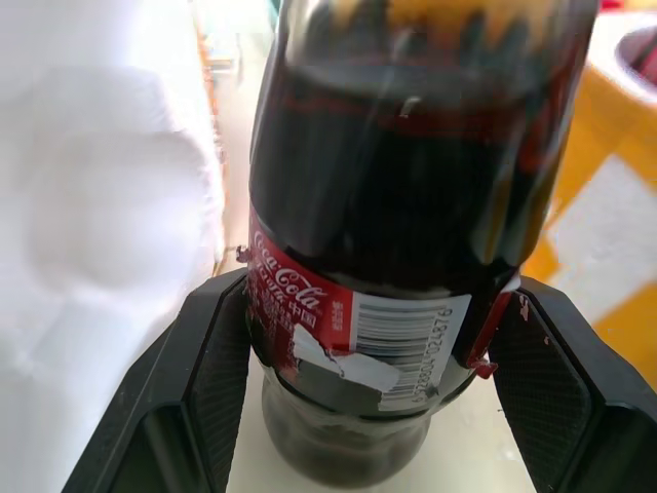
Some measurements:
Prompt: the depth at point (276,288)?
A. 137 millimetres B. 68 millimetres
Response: B

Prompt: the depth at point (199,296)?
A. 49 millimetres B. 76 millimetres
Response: B

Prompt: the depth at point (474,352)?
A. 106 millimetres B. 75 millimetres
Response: B

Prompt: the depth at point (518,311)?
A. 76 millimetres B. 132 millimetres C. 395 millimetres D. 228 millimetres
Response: A

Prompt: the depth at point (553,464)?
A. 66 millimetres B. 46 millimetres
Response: A

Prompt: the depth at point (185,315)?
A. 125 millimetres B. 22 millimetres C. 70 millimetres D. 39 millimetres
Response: C

